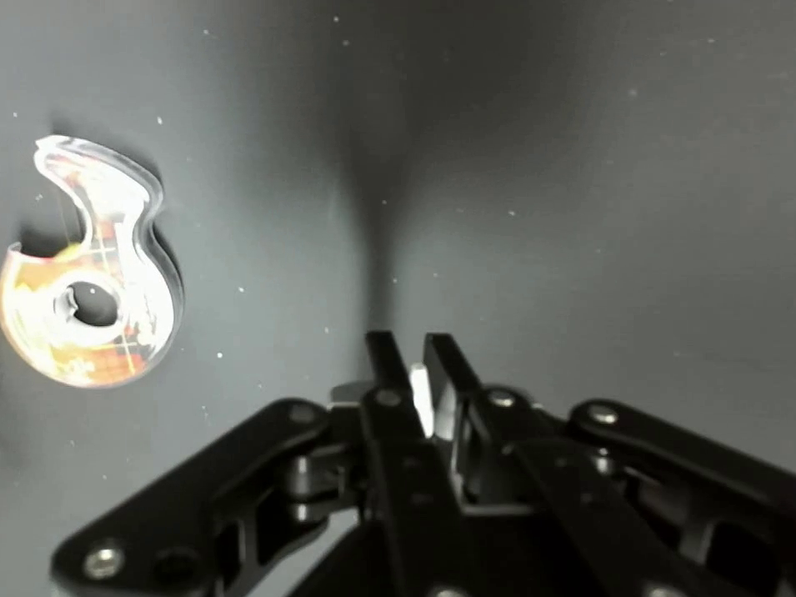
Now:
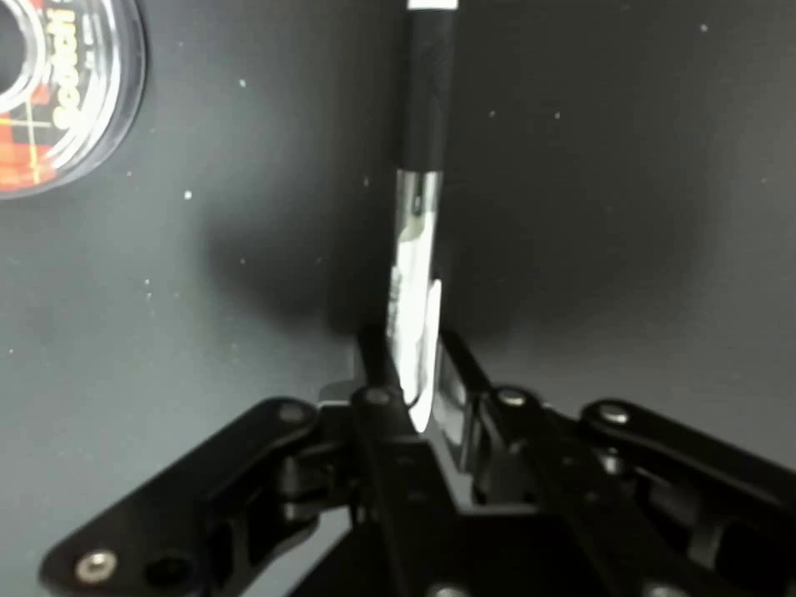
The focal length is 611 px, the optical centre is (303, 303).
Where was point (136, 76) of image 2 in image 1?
[178, 301]
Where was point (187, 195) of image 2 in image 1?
[219, 355]
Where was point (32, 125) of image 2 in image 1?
[126, 345]
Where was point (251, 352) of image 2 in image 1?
hidden
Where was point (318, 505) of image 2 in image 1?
on the gripper
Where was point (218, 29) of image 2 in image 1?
[222, 264]
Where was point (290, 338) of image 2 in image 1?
hidden
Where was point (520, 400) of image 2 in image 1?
on the gripper
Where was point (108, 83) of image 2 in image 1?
[166, 315]
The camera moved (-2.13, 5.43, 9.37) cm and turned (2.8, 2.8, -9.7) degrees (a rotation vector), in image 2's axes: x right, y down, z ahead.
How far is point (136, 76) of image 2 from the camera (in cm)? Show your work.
Same point in image 1: (178, 301)
Lens distortion: small
Without the rotation = (178, 301) rotated by (-2.8, -2.8, 9.7) degrees = (146, 307)
Shift in y = 307 − 76 = 231 px
Pixels from centre = 307 − 303 = 4 px
Depth = (focal length × move down − pixels from centre × move ahead) / shift = (611 × 5.43 − 4 × 9.37) / 231 = (3317.73 − 37.48) / 231 = 3280.25 / 231 = 14.2 cm
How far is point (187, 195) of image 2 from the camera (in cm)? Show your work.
Same point in image 1: (219, 355)
Lens distortion: small
Without the rotation = (219, 355) rotated by (-2.8, -2.8, 9.7) degrees = (178, 368)
Shift in y = 368 − 195 = 173 px
Pixels from centre = 368 − 303 = 65 px
Depth = (focal length × move down − pixels from centre × move ahead) / shift = (611 × 5.43 − 65 × 9.37) / 173 = (3317.73 − 609.05) / 173 = 2708.68 / 173 = 15.7 cm
